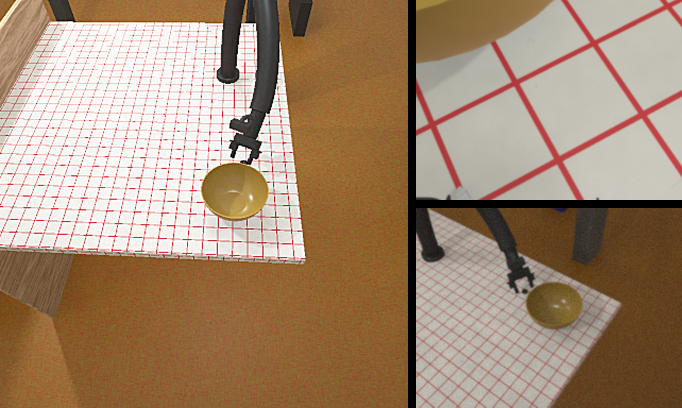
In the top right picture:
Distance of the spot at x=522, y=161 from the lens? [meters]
0.142 meters
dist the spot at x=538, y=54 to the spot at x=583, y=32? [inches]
0.9 inches
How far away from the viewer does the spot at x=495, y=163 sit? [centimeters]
14.2 centimeters
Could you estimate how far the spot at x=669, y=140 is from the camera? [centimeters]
14.0 centimeters
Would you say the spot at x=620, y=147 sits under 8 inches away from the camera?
yep
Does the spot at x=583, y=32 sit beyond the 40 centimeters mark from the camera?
nope
